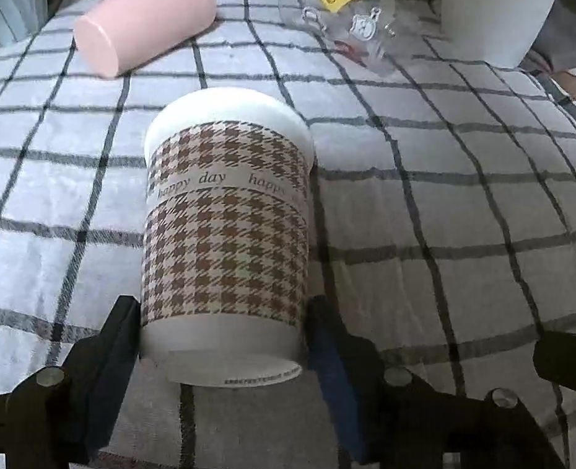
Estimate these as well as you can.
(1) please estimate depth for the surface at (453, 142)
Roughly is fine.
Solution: About 25 cm
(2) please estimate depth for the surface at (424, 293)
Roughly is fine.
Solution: About 18 cm
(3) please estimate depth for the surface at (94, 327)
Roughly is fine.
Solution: About 15 cm
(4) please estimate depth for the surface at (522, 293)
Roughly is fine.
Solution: About 18 cm
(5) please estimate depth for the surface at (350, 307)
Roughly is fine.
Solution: About 17 cm
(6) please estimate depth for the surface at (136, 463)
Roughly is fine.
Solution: About 12 cm
